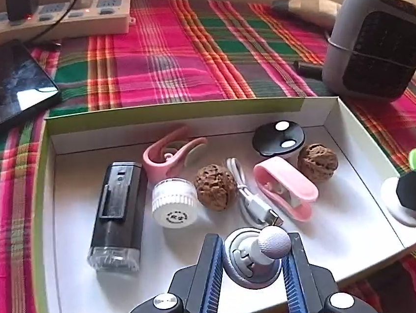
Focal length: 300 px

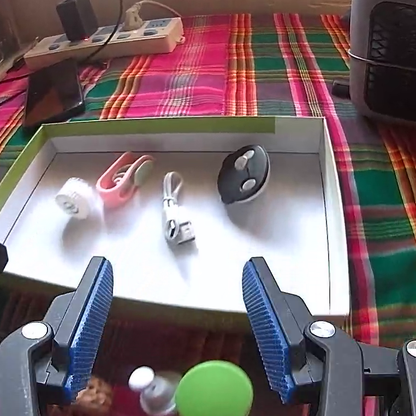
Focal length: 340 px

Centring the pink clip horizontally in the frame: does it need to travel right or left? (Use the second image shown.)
right
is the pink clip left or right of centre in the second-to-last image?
right
